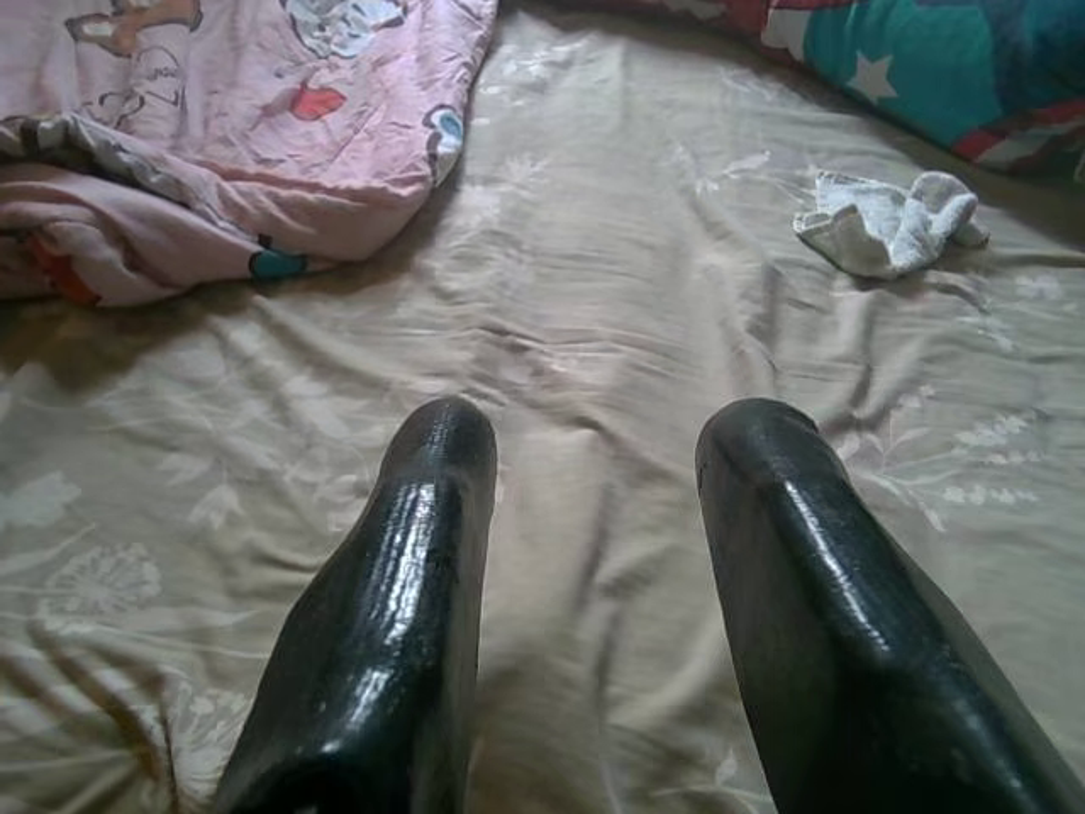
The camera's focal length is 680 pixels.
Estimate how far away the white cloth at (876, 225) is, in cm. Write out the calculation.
Real size ≈ 17.4 cm
Edge pixels: (794, 227), (979, 224)
Size in pixels = √((979 − 794)² + (227 − 224)²) = 185 px
Distance = focal length × real size / size in pixels = 680 × 17.4 / 185 = 64.0 cm
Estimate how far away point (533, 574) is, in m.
0.358
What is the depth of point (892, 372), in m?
0.509
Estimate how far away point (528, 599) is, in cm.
34.4
